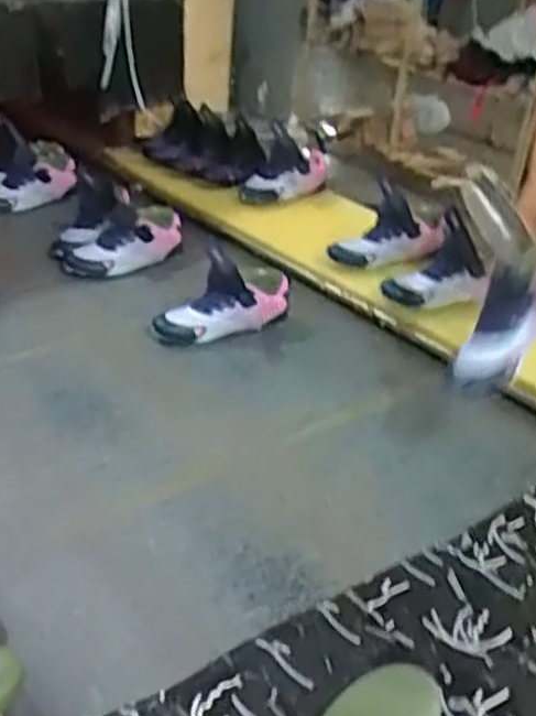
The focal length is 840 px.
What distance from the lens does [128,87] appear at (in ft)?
6.67

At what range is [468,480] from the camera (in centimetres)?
103.1

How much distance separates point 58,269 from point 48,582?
27.14 inches

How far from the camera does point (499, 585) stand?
2.504 feet

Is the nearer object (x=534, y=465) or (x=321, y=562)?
(x=321, y=562)

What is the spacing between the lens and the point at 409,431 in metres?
1.08

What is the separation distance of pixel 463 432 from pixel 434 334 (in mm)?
246

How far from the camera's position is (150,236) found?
1.45m

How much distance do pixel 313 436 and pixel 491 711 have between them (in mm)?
466

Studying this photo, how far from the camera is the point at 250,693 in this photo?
0.62m

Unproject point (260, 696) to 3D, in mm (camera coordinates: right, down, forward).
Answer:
(-6, 257, 621)

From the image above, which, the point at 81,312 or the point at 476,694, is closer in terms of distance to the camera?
the point at 476,694

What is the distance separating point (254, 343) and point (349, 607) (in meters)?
0.63

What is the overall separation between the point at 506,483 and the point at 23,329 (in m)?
0.68

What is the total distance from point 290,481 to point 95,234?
2.181 feet

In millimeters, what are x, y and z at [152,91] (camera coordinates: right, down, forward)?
(-287, -655, 2101)

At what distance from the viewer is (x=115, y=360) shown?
1.22 metres

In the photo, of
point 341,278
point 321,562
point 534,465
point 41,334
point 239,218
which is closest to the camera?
point 321,562

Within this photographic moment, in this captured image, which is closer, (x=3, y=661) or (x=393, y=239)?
(x=3, y=661)

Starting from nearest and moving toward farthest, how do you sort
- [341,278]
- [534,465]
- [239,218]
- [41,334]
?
[534,465] < [41,334] < [341,278] < [239,218]

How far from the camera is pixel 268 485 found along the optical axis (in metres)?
0.95

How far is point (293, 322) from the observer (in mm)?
1359

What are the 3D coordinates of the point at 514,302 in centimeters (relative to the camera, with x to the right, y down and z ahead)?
(28.6, -6.4, 99.7)
